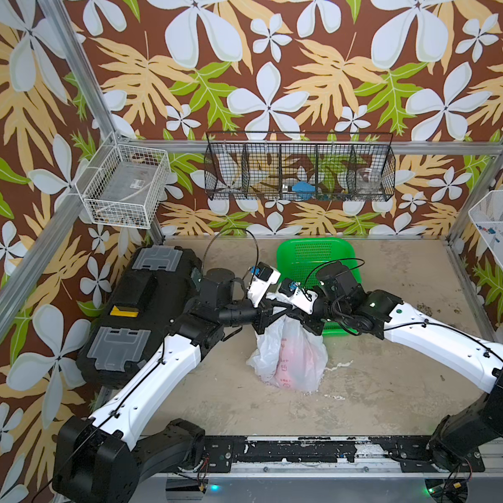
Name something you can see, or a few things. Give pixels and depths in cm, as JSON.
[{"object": "blue object in basket", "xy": [304, 189], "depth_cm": 96.6}, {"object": "black base rail", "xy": [218, 454], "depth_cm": 75.7}, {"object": "black wire basket", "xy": [270, 166], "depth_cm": 99.9}]
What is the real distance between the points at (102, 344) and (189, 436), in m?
0.320
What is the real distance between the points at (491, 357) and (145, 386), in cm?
51.8
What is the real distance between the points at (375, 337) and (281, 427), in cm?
41.0
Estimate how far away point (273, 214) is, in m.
1.188
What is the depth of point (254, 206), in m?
1.166
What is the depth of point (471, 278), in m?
1.159
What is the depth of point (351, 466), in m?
0.747
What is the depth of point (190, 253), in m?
0.967
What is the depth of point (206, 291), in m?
0.588
